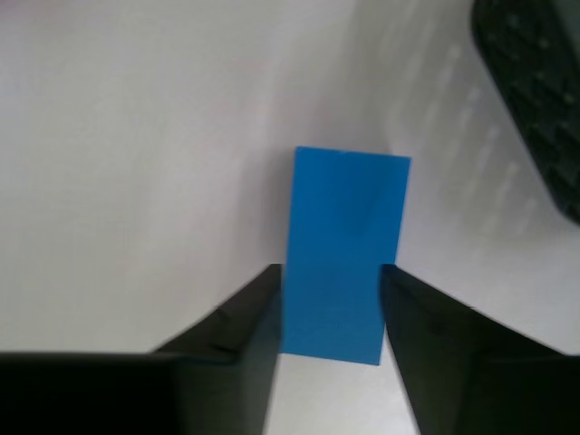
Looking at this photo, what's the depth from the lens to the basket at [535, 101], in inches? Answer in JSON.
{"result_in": 5.2}
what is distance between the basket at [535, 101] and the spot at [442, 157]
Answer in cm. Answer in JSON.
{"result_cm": 4.2}
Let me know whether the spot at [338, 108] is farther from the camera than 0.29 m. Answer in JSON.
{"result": false}
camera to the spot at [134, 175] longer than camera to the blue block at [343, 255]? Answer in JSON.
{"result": true}
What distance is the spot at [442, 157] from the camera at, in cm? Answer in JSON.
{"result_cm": 16.3}
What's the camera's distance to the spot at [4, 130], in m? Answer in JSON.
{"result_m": 0.176}
